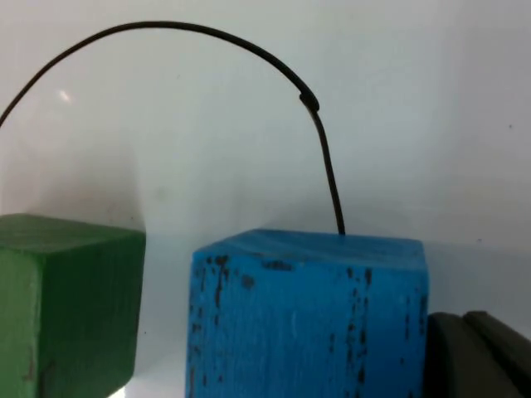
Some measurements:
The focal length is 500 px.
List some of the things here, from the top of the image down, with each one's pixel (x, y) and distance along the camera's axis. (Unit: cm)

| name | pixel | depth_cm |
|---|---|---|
| black wire | [308, 98] | 15.2 |
| green wooden block | [70, 292] | 13.0 |
| blue wooden block | [274, 313] | 10.0 |

